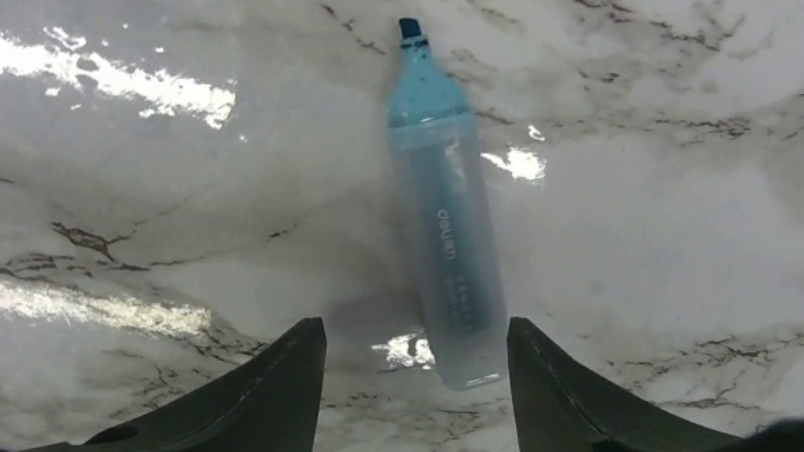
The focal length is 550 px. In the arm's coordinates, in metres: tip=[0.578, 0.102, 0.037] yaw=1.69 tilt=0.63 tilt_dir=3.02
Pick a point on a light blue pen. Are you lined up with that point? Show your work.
Light blue pen: at (432, 125)
Going straight down, the gripper lands at: (409, 311)
Offset right in the picture ≈ 0.007 m
Offset up in the picture ≈ 0.055 m
Picture right, in the arm's axes = (cos(yaw), sin(yaw)) = (cos(1.69), sin(1.69)) = (-0.119, 0.993)
Picture up, in the arm's axes = (-sin(yaw), cos(yaw)) = (-0.993, -0.119)
Move = offset right × picture right + offset up × picture up = 0.007 × (-0.119, 0.993) + 0.055 × (-0.993, -0.119) = (-0.055, 0.000) m
New position = tip + move = (0.578, 0.102) + (-0.055, 0.000) = (0.523, 0.102) m
Length of the move = √((-0.055)² + 0.000²) = 0.055 m
Lined up (within 0.02 m)? 0.055 ≥ 0.02, so no
